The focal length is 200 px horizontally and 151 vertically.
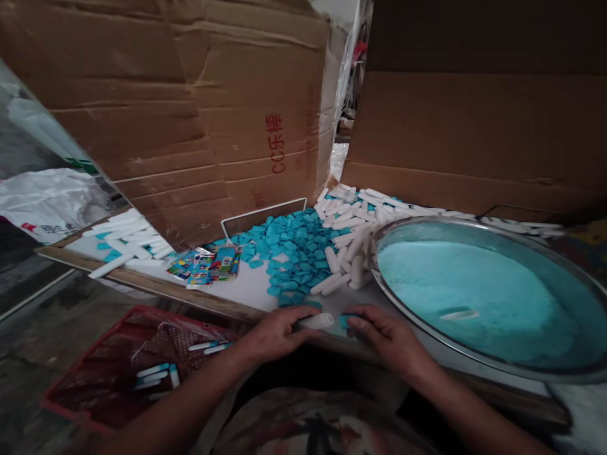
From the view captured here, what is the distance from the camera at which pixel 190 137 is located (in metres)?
0.296

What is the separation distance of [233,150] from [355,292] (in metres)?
0.430

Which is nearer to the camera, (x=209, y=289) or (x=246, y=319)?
(x=246, y=319)

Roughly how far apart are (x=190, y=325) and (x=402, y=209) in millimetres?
947

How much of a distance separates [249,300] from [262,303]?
1.10 inches

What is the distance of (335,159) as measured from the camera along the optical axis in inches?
35.45

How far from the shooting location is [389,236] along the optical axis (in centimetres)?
47.2

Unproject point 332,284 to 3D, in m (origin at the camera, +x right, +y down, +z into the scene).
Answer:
(0.061, 0.158, 0.414)

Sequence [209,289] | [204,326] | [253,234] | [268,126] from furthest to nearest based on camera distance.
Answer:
[204,326], [253,234], [209,289], [268,126]

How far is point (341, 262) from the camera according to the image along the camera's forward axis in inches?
17.95

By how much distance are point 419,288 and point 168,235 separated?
514mm

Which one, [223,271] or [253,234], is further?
[253,234]

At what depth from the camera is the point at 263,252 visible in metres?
0.474

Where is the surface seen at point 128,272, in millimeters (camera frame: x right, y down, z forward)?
(-379, 129, 421)

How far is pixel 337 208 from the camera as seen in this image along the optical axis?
0.572 meters

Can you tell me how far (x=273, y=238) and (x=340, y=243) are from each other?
0.165 m

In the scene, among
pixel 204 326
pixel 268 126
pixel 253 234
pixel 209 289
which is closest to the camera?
pixel 268 126

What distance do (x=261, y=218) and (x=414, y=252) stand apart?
1.245ft

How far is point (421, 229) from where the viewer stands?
1.627 ft

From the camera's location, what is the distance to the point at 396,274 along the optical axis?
0.404 metres

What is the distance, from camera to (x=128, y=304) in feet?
3.362

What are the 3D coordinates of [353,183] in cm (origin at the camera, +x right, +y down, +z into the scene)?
(16.2, -19.0, 64.9)

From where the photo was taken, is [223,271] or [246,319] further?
[223,271]
